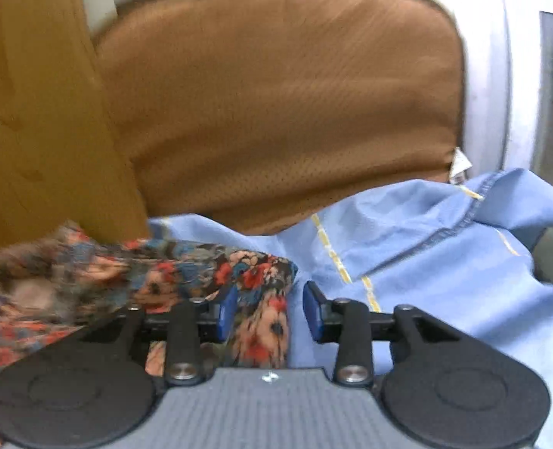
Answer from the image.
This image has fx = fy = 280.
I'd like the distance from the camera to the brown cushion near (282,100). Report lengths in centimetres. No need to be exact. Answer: 30 centimetres
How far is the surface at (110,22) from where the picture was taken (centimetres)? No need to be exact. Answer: 21 centimetres
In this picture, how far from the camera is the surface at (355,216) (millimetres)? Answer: 288 millimetres
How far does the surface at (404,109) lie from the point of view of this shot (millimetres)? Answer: 318 millimetres
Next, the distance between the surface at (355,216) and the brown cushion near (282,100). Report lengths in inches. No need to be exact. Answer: 6 inches
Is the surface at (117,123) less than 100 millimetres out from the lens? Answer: No
